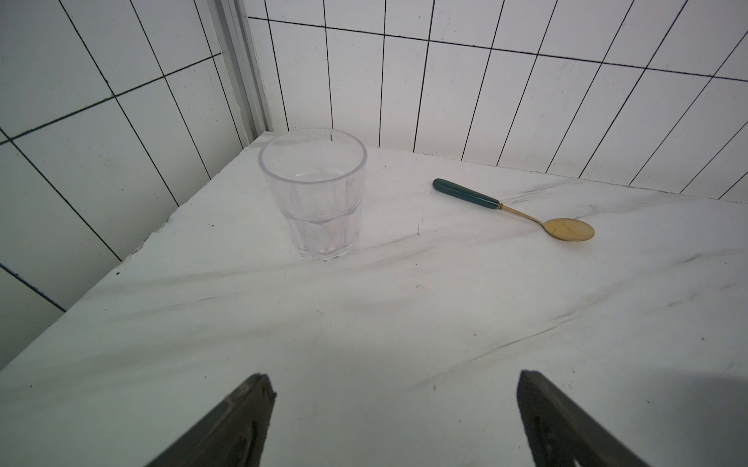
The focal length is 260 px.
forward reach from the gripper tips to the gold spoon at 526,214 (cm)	23.4
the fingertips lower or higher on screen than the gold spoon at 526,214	lower
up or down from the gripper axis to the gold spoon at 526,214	down
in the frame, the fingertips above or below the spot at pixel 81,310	below
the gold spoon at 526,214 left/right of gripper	right
